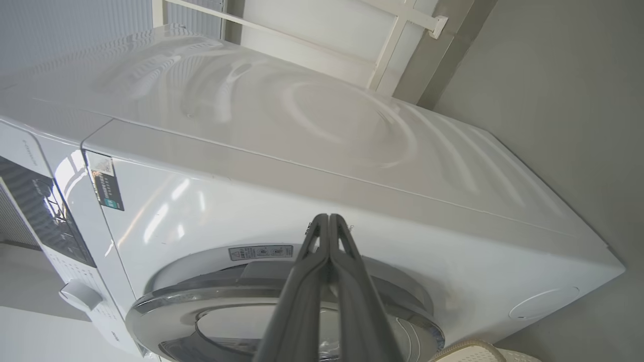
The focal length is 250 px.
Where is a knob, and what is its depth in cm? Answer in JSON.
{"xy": [81, 297], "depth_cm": 34.9}
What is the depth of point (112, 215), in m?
0.252
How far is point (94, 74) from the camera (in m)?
0.283
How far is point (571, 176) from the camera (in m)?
0.457
